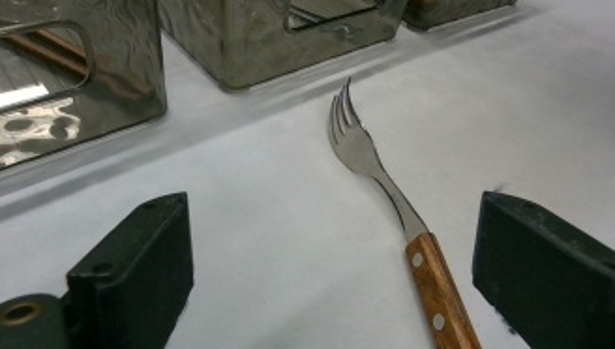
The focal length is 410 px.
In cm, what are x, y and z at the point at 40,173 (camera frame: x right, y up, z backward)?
(-11.8, 0.0, -17.7)

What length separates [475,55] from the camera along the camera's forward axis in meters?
0.314

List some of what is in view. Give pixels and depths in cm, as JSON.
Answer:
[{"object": "fork", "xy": [428, 273], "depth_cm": 16.2}]

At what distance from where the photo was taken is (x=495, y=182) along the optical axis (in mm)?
220

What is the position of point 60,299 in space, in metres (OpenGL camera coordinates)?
(-0.039, -0.020, -0.063)

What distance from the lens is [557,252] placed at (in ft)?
0.238

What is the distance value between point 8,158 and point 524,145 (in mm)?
269

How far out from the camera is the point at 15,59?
0.724 ft

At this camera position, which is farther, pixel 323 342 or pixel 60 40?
pixel 60 40

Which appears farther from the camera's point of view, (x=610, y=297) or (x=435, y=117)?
(x=435, y=117)

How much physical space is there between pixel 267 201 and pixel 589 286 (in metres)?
0.137

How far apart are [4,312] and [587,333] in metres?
0.093

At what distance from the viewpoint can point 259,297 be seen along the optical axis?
15.5cm

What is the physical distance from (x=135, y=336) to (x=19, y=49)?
0.229m

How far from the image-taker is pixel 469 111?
0.262 meters

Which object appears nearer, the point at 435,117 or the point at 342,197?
the point at 342,197

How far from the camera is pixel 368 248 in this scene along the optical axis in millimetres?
178

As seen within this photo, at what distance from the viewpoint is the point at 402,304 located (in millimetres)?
162
